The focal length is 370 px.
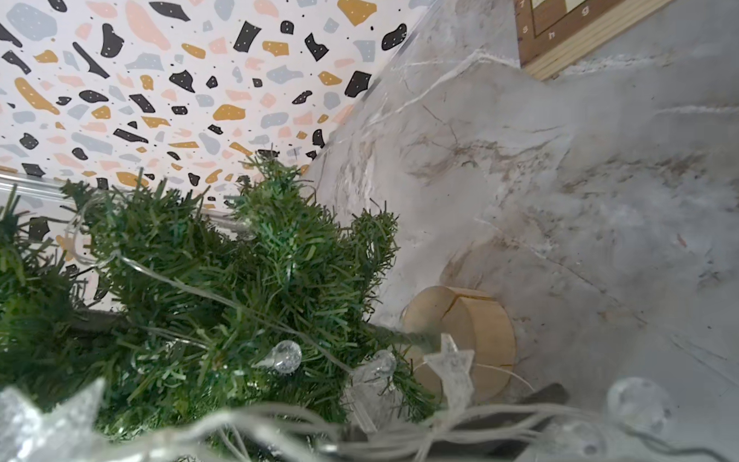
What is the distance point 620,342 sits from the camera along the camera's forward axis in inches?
10.14

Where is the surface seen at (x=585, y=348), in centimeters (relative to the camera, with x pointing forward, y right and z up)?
(27.5, 15.5, -8.0)

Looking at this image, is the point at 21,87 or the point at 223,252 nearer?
the point at 223,252

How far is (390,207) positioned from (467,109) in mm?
153

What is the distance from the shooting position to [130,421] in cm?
18.7

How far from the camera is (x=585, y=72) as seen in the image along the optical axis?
312 millimetres

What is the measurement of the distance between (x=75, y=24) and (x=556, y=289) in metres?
0.675

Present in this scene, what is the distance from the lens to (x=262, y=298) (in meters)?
0.202

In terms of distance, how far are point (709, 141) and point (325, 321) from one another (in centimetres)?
25.5

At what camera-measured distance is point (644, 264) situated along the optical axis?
0.255 m

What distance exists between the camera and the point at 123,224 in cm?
16.9

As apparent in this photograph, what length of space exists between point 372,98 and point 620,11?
37.3cm

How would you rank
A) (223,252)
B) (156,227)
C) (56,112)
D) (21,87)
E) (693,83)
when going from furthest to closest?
(56,112) > (21,87) > (693,83) > (223,252) > (156,227)

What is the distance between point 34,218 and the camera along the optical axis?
29.35 inches

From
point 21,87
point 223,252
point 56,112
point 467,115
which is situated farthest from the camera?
point 56,112

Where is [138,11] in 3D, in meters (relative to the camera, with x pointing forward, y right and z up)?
(0.498, -0.322, 0.283)

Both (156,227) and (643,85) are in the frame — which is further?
(643,85)

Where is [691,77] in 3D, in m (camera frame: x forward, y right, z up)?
(0.252, 0.204, 0.091)

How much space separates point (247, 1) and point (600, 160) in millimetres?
473

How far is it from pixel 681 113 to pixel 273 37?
0.502 metres

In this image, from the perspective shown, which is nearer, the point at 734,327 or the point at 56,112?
the point at 734,327

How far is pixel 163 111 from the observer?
651 millimetres

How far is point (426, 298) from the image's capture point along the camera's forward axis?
0.343 meters
